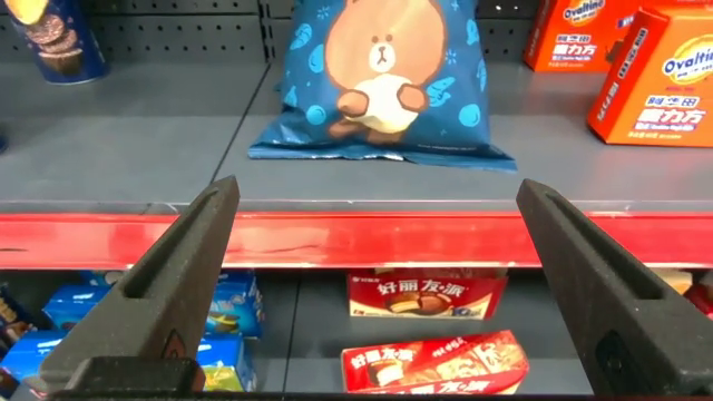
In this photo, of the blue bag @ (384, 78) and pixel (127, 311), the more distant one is the blue bag @ (384, 78).
